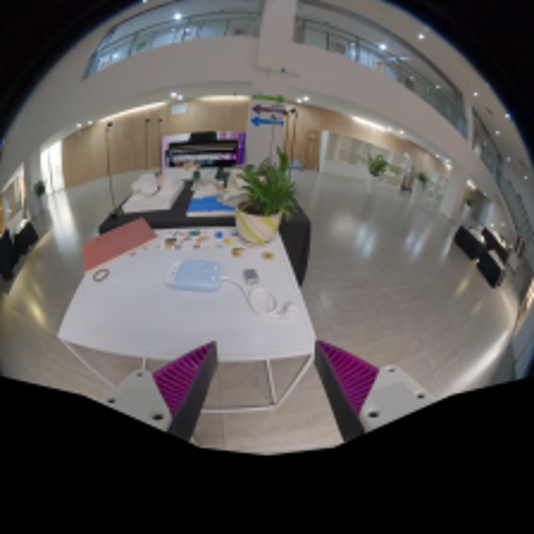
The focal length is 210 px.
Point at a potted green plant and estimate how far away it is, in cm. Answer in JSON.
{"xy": [270, 194], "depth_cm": 69.2}
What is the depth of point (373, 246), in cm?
257.8
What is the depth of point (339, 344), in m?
1.40
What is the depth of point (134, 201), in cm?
104.9
